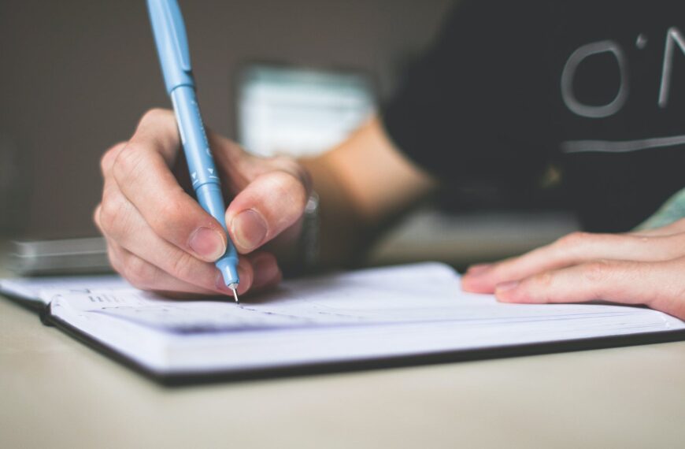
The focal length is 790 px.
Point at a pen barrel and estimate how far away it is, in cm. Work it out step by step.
Pixel: (202, 171)
Opposite edges: (179, 86), (234, 283)
Span in pixels = √((234 − 179)² + (283 − 86)²) = 205 px
True span ≈ 8.2 cm
Depth = focal length × true span / span in pixels = 790 × 8.2 / 205 = 31.6 cm
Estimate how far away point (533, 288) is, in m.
0.312
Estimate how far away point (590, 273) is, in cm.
30.4
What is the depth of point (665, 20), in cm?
42.2
